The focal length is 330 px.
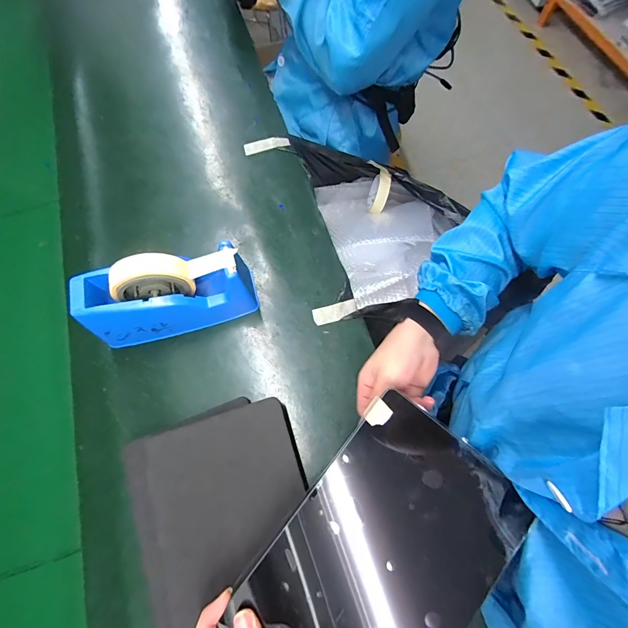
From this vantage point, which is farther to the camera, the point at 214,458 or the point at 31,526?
the point at 31,526

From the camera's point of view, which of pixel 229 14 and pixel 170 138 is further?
pixel 229 14

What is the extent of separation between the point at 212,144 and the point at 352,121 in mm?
321

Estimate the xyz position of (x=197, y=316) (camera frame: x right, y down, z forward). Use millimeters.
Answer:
(-147, 4, 410)

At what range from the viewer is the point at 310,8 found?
51.5cm

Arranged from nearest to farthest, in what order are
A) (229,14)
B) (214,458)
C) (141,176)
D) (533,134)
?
(214,458) → (141,176) → (229,14) → (533,134)

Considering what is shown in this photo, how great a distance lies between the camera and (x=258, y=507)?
1.127 ft

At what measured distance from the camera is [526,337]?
10.98 inches

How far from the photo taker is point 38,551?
1.284 ft

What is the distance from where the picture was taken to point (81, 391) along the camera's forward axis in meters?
0.420

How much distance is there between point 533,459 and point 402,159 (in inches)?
52.64

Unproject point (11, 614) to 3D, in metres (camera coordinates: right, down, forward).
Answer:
(-0.341, 0.339, 0.366)

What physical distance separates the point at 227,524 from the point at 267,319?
238 millimetres

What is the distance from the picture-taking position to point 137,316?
0.379 meters

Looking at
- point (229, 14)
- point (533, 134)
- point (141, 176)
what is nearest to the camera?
point (141, 176)

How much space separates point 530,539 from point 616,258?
0.813 ft

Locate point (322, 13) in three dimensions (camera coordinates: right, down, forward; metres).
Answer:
(0.014, -0.465, 0.503)

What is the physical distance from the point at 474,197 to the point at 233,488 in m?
1.475

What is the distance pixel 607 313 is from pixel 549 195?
0.481 feet

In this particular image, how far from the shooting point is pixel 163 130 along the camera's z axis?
555mm

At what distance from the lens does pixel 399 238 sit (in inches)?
22.29

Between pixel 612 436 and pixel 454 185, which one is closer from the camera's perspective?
pixel 612 436

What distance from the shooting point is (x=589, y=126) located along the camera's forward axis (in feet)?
4.587
